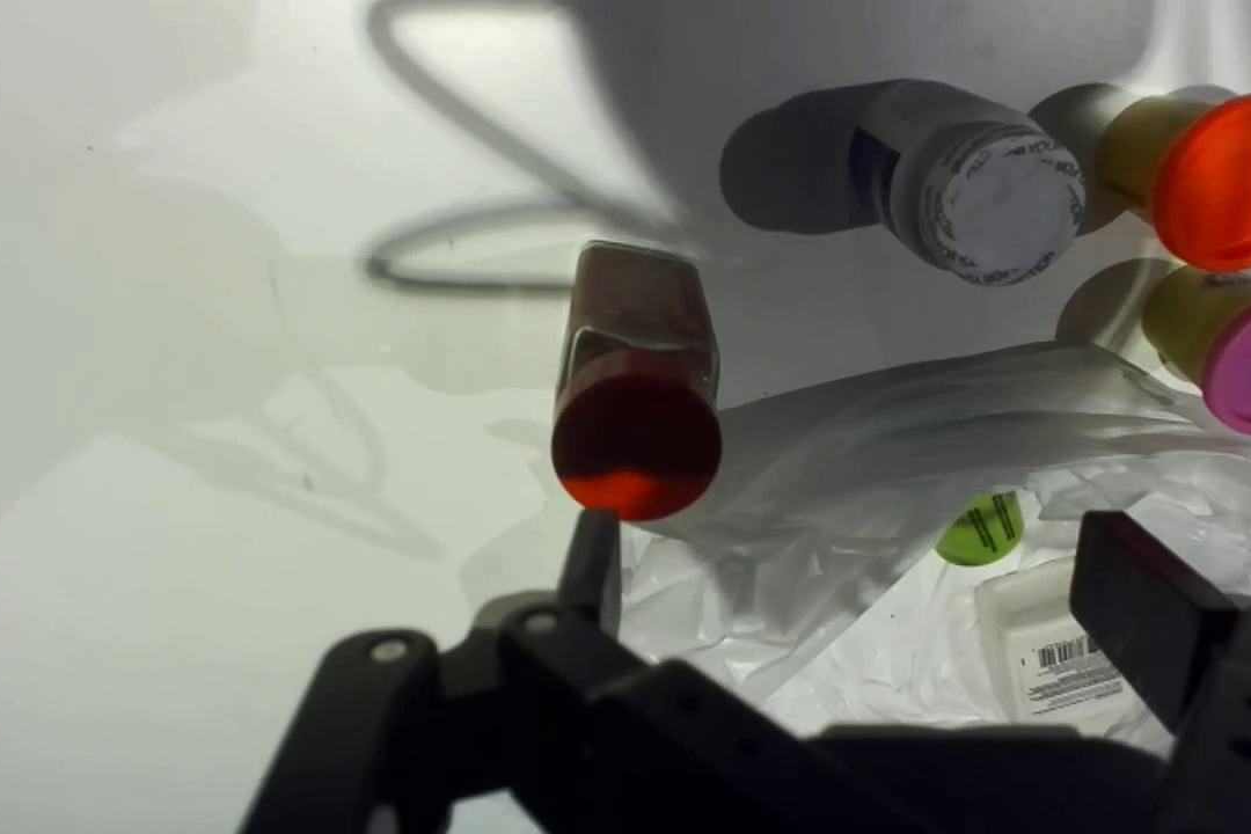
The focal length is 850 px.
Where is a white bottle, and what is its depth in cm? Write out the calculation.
Position in the image: (967, 177)
Edge pixels: (928, 261), (1002, 105)
Span in the image = sqrt((1002 - 928)**2 + (261 - 105)**2) = 173 px
True span ~ 4.5 cm
Depth = focal length * true span / span in the image = 850 * 4.5 / 173 = 22.1 cm
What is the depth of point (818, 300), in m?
0.32
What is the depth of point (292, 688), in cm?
38.9
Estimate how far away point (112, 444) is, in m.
0.32
